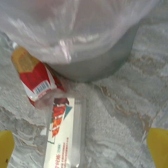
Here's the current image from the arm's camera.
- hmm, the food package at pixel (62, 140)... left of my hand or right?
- It's left for the food package at pixel (62, 140).
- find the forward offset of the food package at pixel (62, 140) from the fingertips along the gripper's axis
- The food package at pixel (62, 140) is 81 millimetres ahead.
